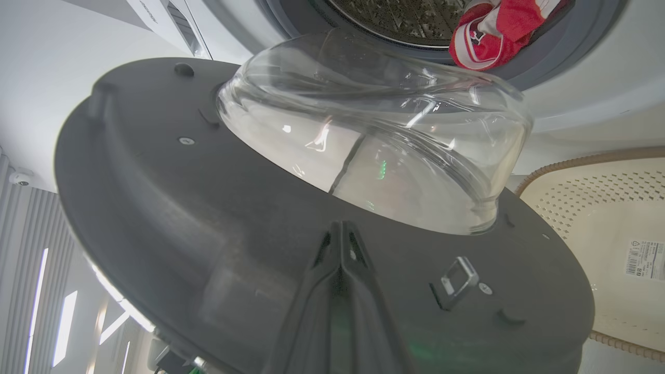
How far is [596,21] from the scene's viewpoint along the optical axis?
225 mm

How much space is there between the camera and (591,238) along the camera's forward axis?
37.3cm

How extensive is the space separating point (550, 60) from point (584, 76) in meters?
0.039

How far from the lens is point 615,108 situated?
276 millimetres

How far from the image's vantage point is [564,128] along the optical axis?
338 millimetres

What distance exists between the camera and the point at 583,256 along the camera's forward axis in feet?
1.220

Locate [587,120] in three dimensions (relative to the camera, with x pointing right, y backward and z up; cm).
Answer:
(32.5, -31.0, 11.0)

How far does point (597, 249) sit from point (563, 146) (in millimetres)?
167

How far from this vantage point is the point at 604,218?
1.210ft

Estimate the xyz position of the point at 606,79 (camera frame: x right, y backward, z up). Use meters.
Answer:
(0.291, -0.252, 0.136)

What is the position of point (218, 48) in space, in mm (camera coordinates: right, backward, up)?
(-192, -420, 267)

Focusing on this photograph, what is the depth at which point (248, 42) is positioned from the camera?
0.381 metres

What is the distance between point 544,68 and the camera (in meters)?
0.281

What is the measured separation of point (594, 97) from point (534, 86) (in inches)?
2.63

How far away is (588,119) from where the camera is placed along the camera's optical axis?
30.7 centimetres
